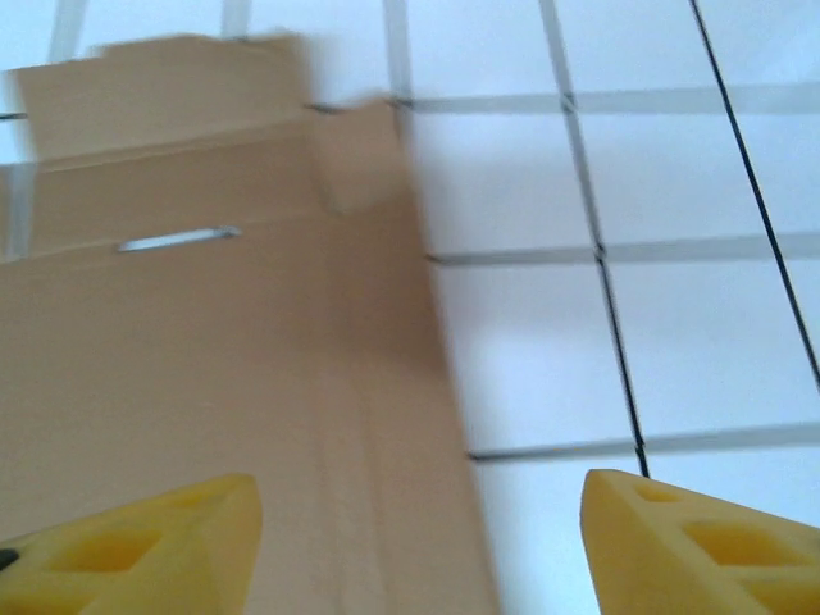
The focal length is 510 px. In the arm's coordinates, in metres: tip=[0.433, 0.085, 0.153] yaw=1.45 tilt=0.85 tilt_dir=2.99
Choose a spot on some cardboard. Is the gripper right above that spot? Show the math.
Cardboard: pixel (272, 352)
Where the gripper would land: (408, 510)
Gap right in the image ≈ -0.065 m
Gap up in the image ≈ 0.072 m
Image right, in the arm's axes = (cos(yaw), sin(yaw)) = (cos(1.45), sin(1.45)) = (0.121, 0.993)
Image up, in the arm's axes = (-sin(yaw), cos(yaw)) = (-0.993, 0.121)
Move = gap right × image right + gap up × image up = -0.065 × (0.121, 0.993) + 0.072 × (-0.993, 0.121) = (-0.079, -0.056) m
New position = tip + move = (0.433, 0.085) + (-0.079, -0.056) = (0.354, 0.029) m
Length of the move = √((-0.079)² + (-0.056)²) = 0.097 m
Lined up (within 0.02 m)? 0.097 ≥ 0.02, so no
